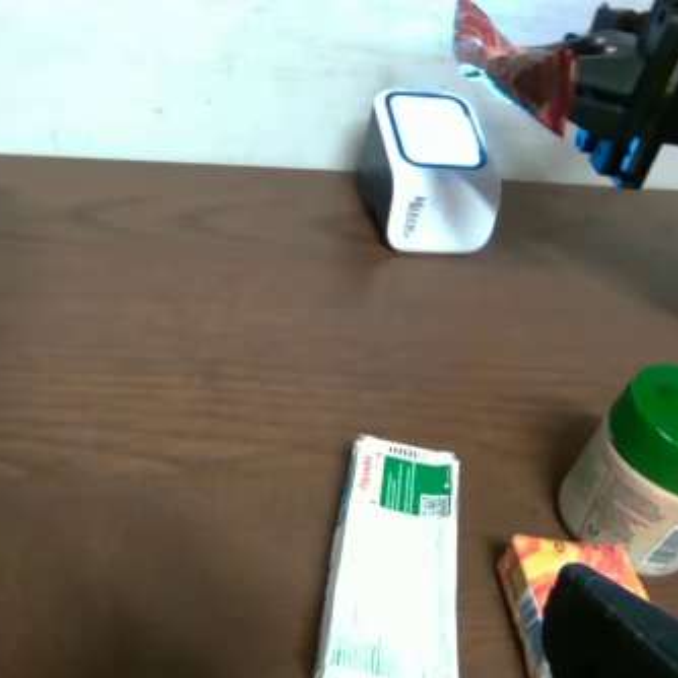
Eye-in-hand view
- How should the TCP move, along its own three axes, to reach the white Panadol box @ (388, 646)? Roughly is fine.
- 5 cm to the right, 14 cm down and 11 cm forward in the gripper frame.
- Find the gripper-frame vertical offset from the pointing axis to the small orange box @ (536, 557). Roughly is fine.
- The gripper's vertical error to the small orange box @ (536, 557), expressed in its own frame, is 13 cm down.
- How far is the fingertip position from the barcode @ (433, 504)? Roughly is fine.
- Around 23 cm to the barcode @ (433, 504).
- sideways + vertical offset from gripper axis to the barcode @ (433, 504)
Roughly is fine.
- In the end effector's frame, pointing the fingers straight at the barcode @ (433, 504) calls for a shift of 8 cm to the right and 12 cm down.
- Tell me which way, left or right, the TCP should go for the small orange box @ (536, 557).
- Right for the small orange box @ (536, 557).
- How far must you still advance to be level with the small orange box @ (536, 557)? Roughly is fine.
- Still 15 cm.
